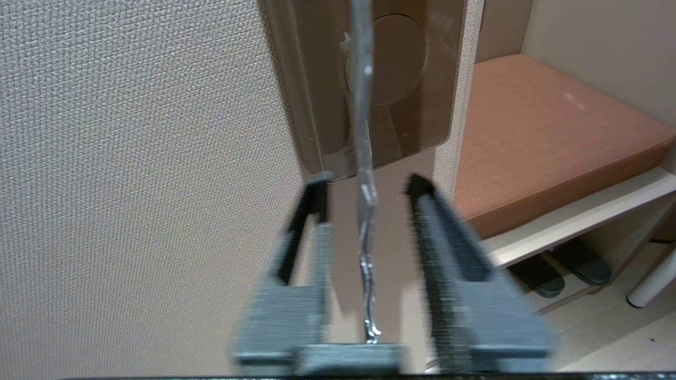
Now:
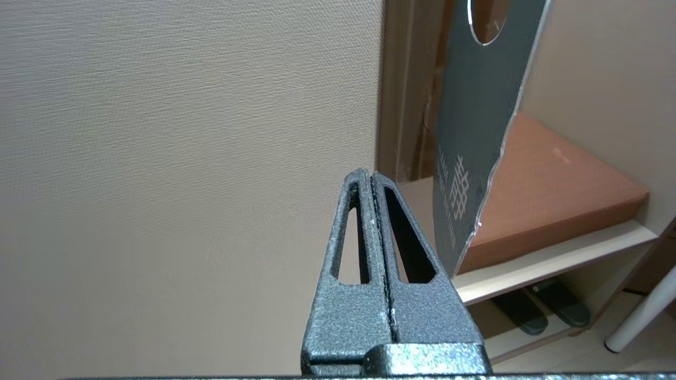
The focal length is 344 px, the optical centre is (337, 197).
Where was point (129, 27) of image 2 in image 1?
out of view
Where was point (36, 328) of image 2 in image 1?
out of view
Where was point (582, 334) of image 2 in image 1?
[602, 290]
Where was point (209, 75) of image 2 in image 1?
out of view
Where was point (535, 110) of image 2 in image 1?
[541, 51]
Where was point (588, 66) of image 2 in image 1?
out of view
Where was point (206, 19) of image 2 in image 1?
out of view
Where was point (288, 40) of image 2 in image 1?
out of view
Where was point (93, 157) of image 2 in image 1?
out of view
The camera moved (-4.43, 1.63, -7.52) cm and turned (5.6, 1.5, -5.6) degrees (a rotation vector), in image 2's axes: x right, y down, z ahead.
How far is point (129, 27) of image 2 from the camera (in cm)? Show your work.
In image 1: out of view, so can't triangulate
Depth by eye ≈ 15.3 cm
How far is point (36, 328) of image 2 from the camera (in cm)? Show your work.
In image 1: out of view, so can't triangulate
Depth by eye ≈ 22.4 cm
